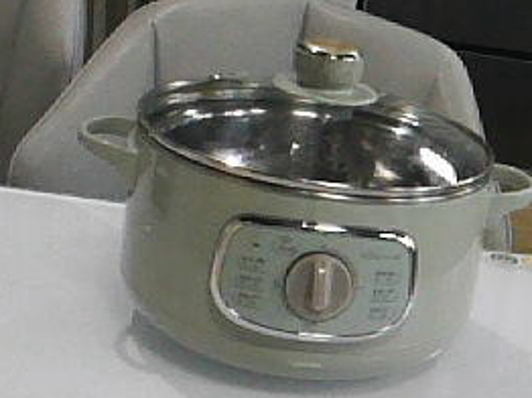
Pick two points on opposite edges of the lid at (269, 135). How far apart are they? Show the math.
Physical span: about 22.7 cm
Opposite edges: (141, 122), (491, 160)
Span in pixels = sqrt((491 - 141)^2 + (160 - 122)^2) = 352 px
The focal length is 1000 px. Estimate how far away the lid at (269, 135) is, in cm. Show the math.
Depth = focal length * physical span / span in pixels = 1000 * 22.7 / 352 = 64.5 cm
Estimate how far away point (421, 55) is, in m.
1.012
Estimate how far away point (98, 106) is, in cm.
95.5
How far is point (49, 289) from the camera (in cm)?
71.3
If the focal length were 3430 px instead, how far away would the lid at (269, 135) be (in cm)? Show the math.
Depth = focal length * physical span / span in pixels = 3430 * 22.7 / 352 = 221.2 cm
